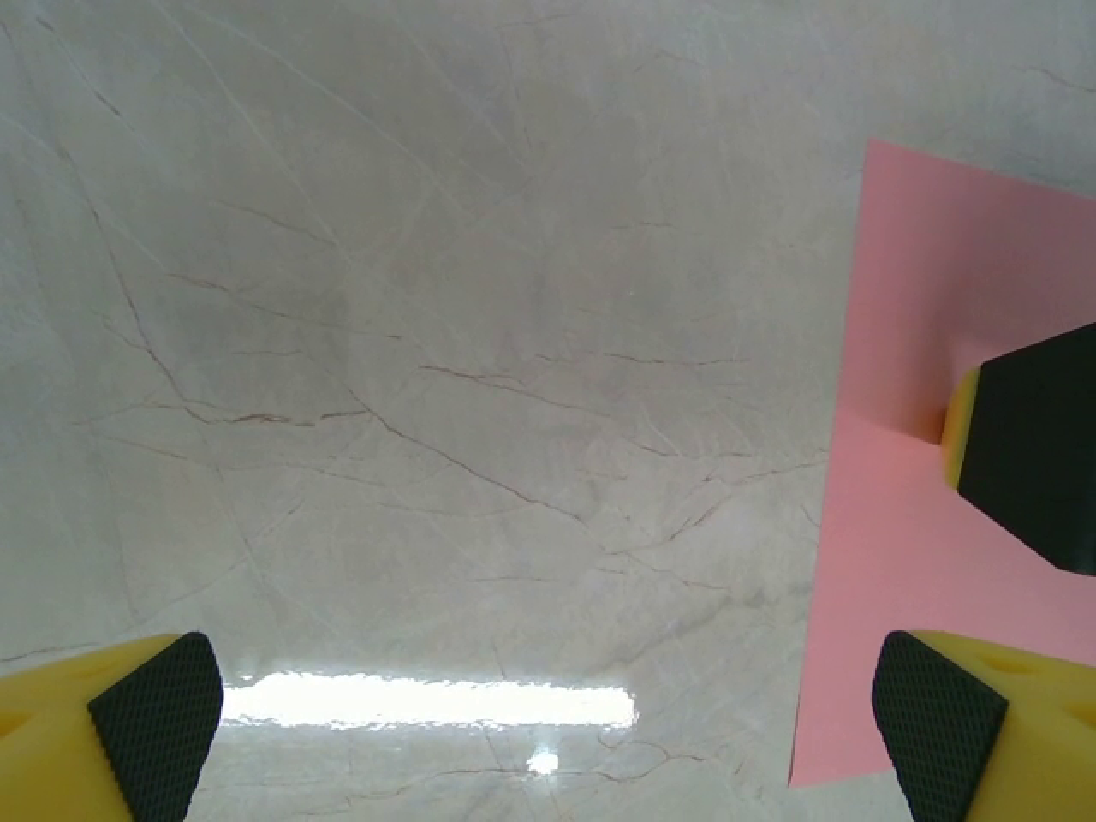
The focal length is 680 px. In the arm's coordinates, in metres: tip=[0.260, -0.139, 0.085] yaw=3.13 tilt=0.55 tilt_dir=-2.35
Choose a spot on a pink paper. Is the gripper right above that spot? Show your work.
Pink paper: pixel (976, 261)
Going straight down, the gripper lands at: (425, 545)
Error right in the picture ≈ 0.177 m
Error up in the picture ≈ 0.074 m
Picture right, in the arm's axes = (cos(yaw), sin(yaw)) = (cos(3.13), sin(3.13)) = (-1.000, 0.012)
Picture up, in the arm's axes = (-sin(yaw), cos(yaw)) = (-0.012, -1.000)
Move = error right * picture right + error up * picture up = 0.177 * (-1.000, 0.012) + 0.074 * (-0.012, -1.000) = (-0.178, -0.072) m
Target = tip + move = (0.260, -0.139) + (-0.178, -0.072) = (0.082, -0.211) m
Distance to move = sqrt((-0.178)^2 + (-0.072)^2) = 0.192 m
Lined up (within 0.02 m)? 0.192 >= 0.02, so no
